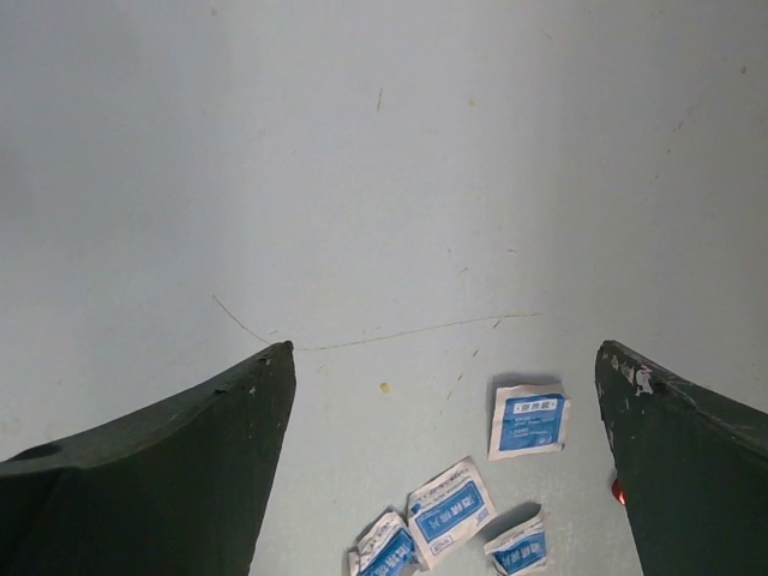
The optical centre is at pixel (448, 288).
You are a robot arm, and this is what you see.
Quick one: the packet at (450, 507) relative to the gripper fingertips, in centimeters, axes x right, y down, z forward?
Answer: (0.3, 10.5, 14.5)
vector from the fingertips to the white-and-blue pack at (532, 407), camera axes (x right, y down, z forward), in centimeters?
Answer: (4.9, 4.9, 14.7)
